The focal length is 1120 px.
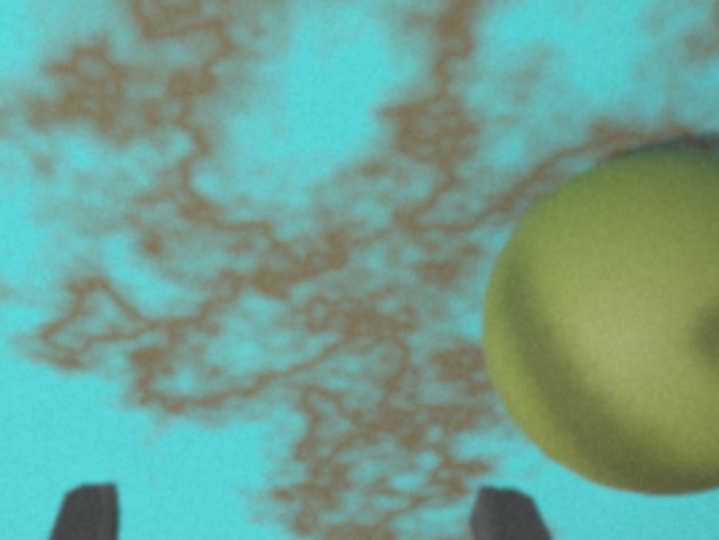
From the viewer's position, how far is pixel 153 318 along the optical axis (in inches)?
10.54

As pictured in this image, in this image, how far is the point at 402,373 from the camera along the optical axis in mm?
288

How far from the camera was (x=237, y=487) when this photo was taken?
1.063 feet

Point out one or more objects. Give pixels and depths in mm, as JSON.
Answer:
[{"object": "ball", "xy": [666, 324], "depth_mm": 195}]

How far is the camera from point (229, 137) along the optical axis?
229 mm

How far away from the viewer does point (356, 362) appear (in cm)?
28.4
